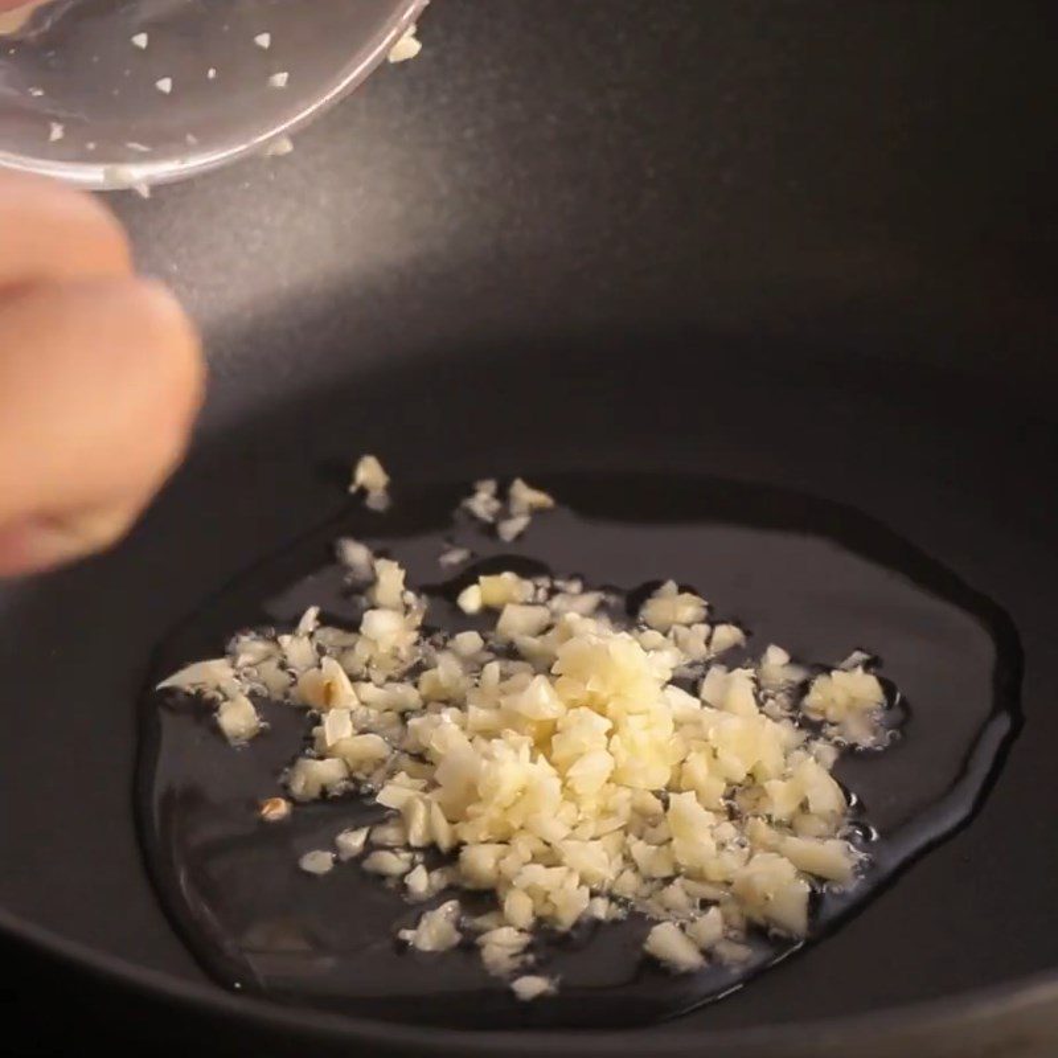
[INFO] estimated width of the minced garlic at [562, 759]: 8.3 cm
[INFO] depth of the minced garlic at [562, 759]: 30.0 cm
